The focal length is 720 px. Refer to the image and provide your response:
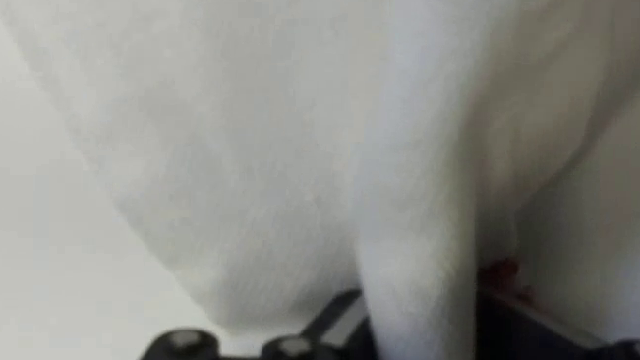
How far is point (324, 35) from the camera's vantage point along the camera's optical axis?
0.446 feet

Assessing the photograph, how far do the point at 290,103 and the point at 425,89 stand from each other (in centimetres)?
3.0

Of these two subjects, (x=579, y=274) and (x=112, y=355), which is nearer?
(x=579, y=274)

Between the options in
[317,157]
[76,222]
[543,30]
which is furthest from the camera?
[76,222]

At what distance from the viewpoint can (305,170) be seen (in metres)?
0.143

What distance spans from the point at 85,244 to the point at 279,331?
51 millimetres

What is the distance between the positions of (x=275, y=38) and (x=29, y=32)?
49 millimetres

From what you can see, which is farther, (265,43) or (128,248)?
(128,248)

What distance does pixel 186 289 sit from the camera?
0.498 feet

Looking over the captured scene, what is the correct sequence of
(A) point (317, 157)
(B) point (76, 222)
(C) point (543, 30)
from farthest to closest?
(B) point (76, 222) → (A) point (317, 157) → (C) point (543, 30)

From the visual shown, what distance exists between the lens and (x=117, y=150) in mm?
146

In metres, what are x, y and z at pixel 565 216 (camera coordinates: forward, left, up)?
(0.149, -0.050, -0.008)

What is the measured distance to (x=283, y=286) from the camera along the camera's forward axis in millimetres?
150

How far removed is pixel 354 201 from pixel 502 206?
2.8 centimetres

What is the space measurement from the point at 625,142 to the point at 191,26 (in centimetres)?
8.6

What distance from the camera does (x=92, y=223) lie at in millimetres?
165

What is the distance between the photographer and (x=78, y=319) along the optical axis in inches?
6.85

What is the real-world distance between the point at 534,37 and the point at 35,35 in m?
0.093

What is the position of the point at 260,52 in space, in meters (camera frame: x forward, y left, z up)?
(0.138, 0.011, 0.024)

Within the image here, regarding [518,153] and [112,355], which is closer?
[518,153]

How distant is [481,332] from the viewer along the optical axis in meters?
0.142

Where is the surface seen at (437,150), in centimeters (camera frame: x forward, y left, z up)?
(12.2, -2.0, 0.5)

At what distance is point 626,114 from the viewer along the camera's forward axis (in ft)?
0.461
